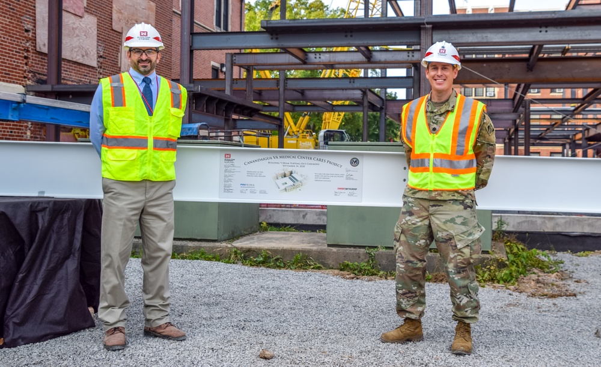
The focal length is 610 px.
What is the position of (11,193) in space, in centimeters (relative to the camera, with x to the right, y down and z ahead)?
(-264, 9, 554)

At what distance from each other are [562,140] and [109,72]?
2625cm

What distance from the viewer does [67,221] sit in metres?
4.71

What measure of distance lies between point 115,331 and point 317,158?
8.31 ft

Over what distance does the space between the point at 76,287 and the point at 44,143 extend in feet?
5.28

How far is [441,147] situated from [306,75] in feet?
114

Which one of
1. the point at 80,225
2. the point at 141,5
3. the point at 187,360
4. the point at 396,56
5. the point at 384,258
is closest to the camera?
the point at 187,360

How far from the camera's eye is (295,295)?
6.27m

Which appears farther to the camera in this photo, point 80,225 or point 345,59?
point 345,59

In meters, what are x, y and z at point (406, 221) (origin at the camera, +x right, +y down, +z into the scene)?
(0.78, 0.28, 4.45)

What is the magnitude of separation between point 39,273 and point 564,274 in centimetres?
649

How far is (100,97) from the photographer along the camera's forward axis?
4.28 m

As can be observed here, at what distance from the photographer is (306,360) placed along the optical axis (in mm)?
4145

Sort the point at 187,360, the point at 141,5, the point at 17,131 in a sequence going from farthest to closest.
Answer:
the point at 141,5 → the point at 17,131 → the point at 187,360

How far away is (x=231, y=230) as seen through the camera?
895 cm

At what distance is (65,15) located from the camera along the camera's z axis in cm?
1728

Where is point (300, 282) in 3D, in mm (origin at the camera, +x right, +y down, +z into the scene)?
(-3, 1127, 6902)

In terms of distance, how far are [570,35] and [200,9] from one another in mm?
20357

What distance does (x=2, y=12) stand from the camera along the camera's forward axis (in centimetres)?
1523

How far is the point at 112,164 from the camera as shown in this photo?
4301 mm

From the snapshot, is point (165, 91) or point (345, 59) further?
point (345, 59)

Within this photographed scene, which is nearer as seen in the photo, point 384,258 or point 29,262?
point 29,262

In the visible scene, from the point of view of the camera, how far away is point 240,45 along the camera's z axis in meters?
11.8
